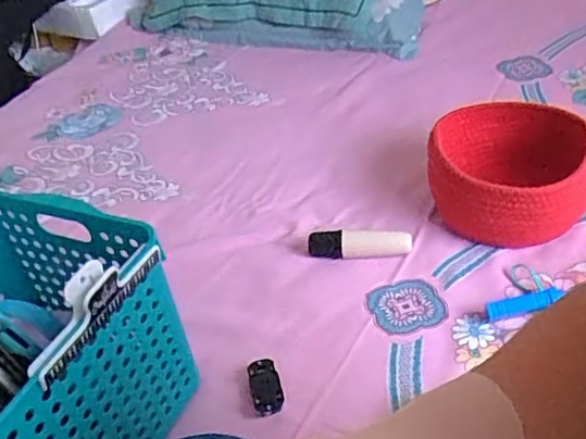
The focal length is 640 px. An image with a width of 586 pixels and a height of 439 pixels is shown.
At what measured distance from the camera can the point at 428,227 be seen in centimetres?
84.4

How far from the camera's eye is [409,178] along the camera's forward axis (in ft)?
3.081

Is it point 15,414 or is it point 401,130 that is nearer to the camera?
point 15,414

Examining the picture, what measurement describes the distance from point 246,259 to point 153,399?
0.867 ft

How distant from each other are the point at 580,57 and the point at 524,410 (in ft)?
3.069

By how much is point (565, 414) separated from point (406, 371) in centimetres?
35.4

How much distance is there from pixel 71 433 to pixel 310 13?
96.6 cm

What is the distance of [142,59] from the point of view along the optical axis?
138.4 centimetres

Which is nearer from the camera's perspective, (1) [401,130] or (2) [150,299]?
(2) [150,299]

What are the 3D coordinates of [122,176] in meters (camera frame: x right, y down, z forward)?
(-0.276, -0.070, 1.067)

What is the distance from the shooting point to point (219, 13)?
137.2cm

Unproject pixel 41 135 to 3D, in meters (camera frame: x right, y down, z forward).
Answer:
(-0.446, -0.151, 1.181)

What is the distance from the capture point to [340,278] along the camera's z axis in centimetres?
81.1

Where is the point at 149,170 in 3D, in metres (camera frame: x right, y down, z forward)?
(-0.232, -0.081, 1.065)

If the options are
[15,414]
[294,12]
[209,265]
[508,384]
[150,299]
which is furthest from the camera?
[294,12]

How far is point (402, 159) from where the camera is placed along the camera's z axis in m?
0.987

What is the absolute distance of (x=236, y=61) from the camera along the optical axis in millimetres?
1318

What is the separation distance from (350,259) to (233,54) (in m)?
0.671

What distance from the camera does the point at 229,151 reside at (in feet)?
3.521

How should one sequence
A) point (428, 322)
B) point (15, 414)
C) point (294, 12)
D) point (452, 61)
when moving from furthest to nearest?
point (294, 12), point (452, 61), point (428, 322), point (15, 414)

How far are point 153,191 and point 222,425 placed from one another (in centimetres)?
46.6

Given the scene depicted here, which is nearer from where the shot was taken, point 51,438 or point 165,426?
point 51,438

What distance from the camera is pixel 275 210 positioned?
93.6cm
